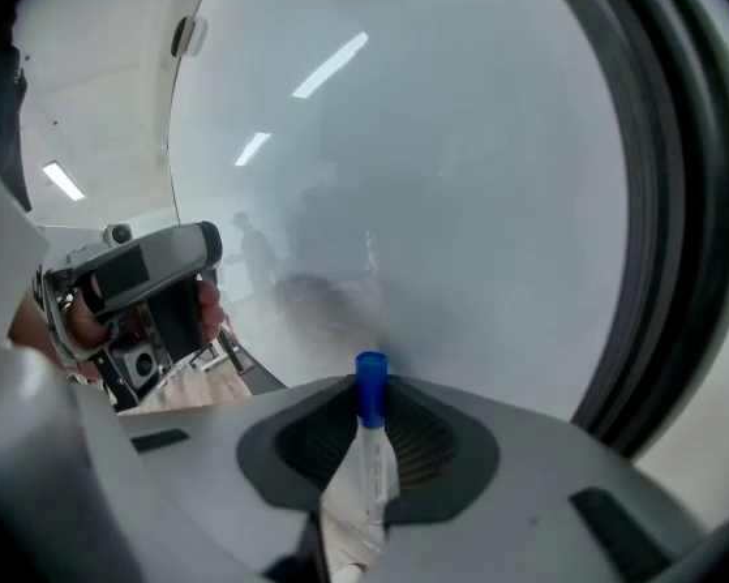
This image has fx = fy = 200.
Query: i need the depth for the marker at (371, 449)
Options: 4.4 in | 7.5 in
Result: 4.4 in
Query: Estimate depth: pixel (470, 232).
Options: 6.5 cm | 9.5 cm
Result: 6.5 cm
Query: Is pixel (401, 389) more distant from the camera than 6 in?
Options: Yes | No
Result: No
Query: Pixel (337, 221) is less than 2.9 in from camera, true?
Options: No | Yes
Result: No
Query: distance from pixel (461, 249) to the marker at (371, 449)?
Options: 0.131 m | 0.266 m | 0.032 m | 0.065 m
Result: 0.131 m
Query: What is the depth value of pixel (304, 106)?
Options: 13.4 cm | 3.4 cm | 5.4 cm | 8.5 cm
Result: 8.5 cm
